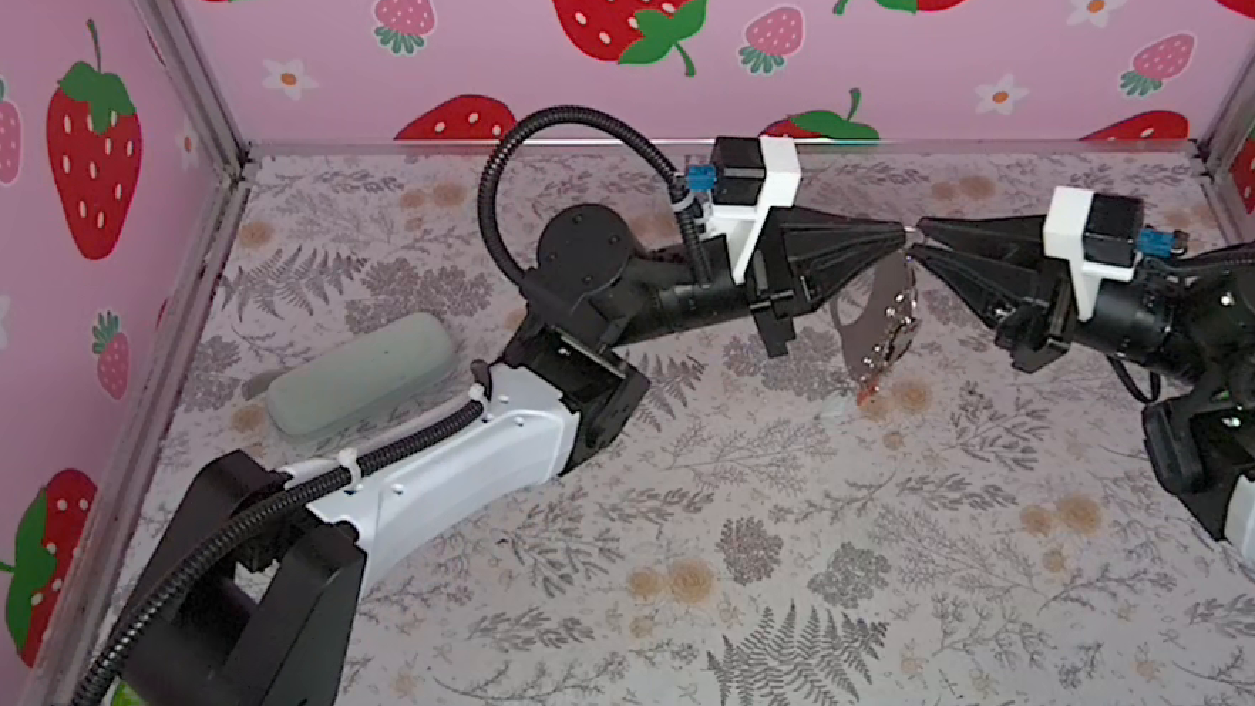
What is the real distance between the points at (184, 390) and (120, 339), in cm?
8.3
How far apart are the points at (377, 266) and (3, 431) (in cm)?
38.9
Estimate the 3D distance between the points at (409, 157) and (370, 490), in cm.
78.8
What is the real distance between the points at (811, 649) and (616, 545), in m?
0.191
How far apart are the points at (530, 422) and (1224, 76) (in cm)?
99.9
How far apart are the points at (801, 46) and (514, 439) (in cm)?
71.9
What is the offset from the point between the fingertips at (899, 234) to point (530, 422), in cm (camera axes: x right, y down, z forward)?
-22.6, 10.9, -6.1
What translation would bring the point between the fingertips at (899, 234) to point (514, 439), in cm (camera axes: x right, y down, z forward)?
-23.3, 11.6, -7.2
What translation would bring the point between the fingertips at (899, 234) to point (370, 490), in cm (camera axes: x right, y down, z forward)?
-29.1, 12.7, -15.2
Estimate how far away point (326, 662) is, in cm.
48.3
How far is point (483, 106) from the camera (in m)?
1.241
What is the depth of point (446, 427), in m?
0.561
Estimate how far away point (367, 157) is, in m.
1.236
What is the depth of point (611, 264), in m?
0.589
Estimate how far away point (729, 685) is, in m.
0.853
